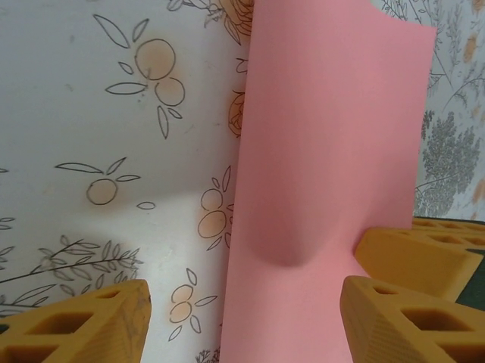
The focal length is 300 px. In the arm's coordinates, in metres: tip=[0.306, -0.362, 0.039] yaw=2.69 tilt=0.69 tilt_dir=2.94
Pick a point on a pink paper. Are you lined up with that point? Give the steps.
Pink paper: at (339, 69)
Spot straight below the gripper: (198, 256)
Gap right in the picture ≈ 0.054 m
Gap up in the picture ≈ 0.068 m
Picture right, in the arm's axes = (cos(yaw), sin(yaw)) = (cos(2.69), sin(2.69)) = (-0.900, 0.436)
Picture up, in the arm's axes = (-sin(yaw), cos(yaw)) = (-0.436, -0.900)
Move = gap right × picture right + gap up × picture up = 0.054 × (-0.900, 0.436) + 0.068 × (-0.436, -0.900) = (-0.078, -0.038) m
Goal = tip + move = (0.306, -0.362) + (-0.078, -0.038) = (0.228, -0.400) m
Distance to move = √((-0.078)² + (-0.038)²) = 0.087 m
Lined up (within 0.02 m)? 0.087 ≥ 0.02, so no
